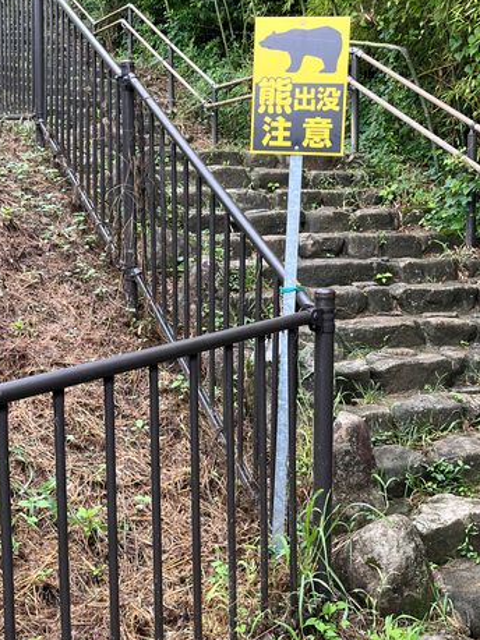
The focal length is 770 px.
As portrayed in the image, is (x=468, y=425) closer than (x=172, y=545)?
No

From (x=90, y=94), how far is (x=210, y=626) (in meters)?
2.74

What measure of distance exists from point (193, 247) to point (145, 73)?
261 inches

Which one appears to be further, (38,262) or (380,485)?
(38,262)

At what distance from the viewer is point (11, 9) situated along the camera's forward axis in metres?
4.84

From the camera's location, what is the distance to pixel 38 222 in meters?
3.88

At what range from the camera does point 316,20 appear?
2285 mm

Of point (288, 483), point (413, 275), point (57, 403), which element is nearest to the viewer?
point (57, 403)

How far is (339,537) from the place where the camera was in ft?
8.30

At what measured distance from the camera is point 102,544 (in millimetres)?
2493

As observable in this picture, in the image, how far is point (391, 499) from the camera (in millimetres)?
2922

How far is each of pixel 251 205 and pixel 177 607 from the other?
2.80 m

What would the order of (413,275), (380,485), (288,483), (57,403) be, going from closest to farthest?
(57,403) < (288,483) < (380,485) < (413,275)

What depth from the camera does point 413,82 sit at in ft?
18.3

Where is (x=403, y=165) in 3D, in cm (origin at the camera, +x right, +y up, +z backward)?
(117, 111, -545)

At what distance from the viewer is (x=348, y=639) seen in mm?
2269

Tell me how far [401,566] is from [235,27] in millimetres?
9229

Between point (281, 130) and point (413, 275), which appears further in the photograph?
point (413, 275)

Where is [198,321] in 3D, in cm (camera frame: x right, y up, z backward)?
(-15, 0, -291)

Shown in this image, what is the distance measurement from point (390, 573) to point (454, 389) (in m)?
1.39

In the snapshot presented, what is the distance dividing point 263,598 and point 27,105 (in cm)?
366

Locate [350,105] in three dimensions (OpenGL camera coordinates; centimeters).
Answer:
(84, 163, -575)

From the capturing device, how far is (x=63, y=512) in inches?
63.5
